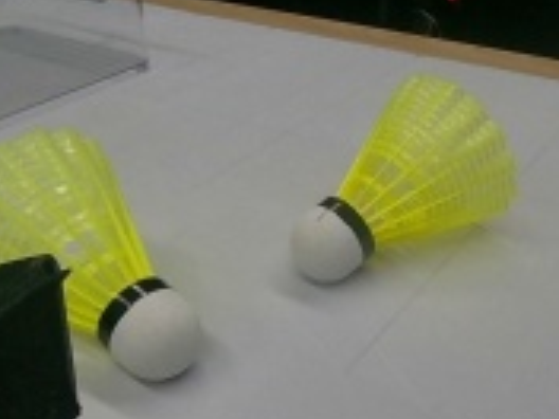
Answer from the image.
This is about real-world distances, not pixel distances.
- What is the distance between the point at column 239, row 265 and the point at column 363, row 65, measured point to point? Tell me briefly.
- Straight line: 8.8 inches.
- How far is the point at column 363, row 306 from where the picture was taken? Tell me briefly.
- Roughly 9.2 inches from the viewpoint.
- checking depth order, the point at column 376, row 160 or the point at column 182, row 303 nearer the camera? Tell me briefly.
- I'd say the point at column 182, row 303.
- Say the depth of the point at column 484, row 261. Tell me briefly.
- Depth: 10.0 inches.
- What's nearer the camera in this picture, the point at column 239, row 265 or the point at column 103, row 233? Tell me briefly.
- The point at column 103, row 233 is nearer.
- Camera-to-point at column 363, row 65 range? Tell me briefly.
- Its depth is about 17.4 inches.
